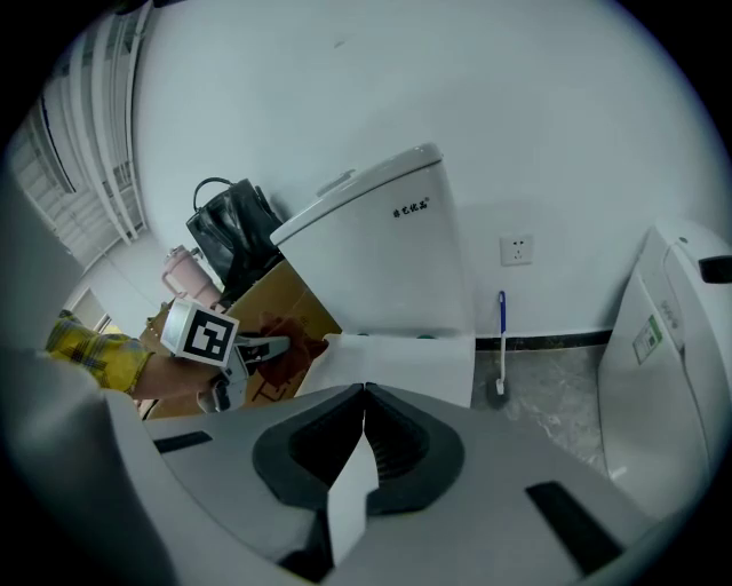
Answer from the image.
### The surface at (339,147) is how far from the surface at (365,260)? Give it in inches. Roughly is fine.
13in

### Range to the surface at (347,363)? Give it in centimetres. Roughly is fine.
36cm

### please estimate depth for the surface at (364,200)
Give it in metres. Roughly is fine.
0.21m

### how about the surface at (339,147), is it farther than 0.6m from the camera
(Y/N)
N

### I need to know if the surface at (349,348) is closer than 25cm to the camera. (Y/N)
N

